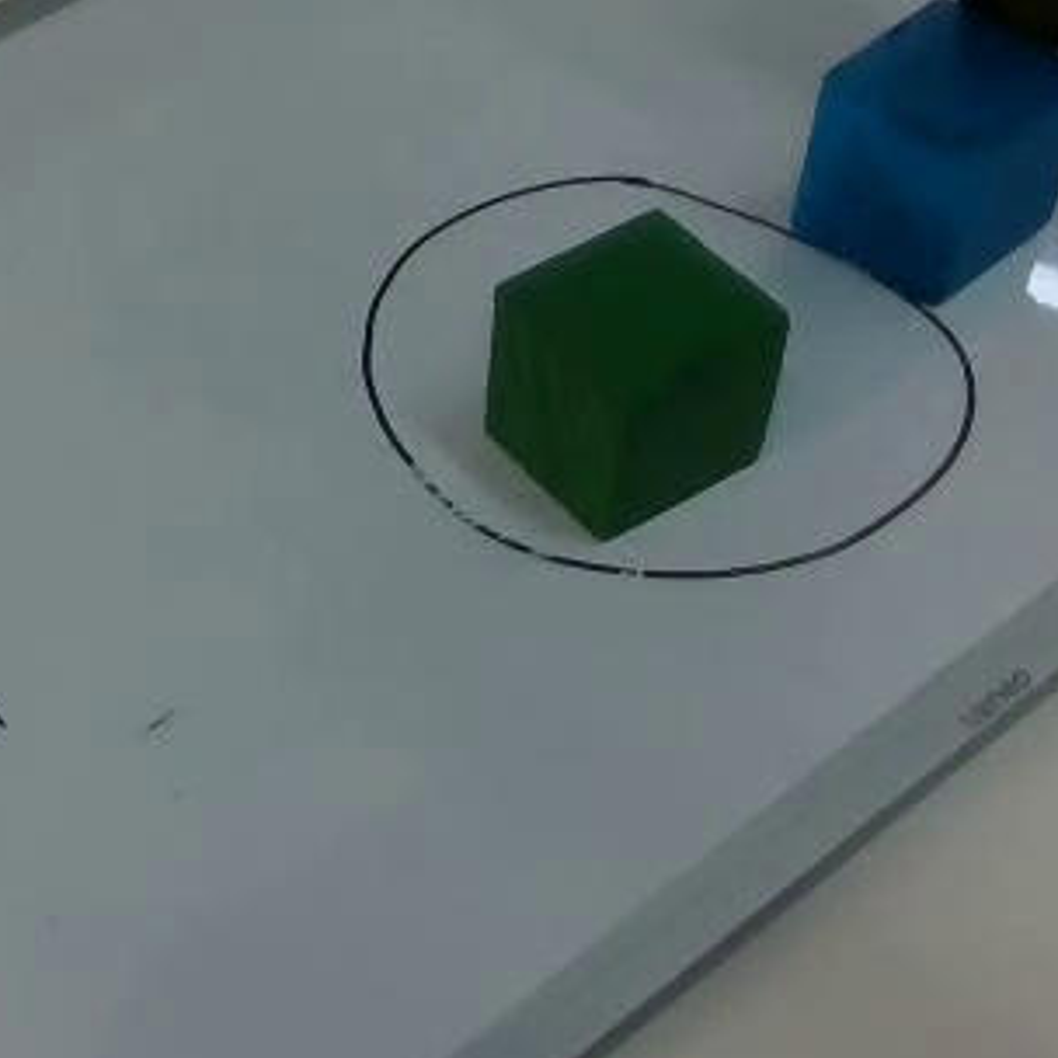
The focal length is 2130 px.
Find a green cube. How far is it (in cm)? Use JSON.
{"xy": [638, 349], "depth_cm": 49.3}
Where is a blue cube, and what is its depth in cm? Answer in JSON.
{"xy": [948, 130], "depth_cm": 54.1}
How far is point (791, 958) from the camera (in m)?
0.448
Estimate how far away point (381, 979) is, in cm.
44.8
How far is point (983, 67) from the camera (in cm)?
55.2
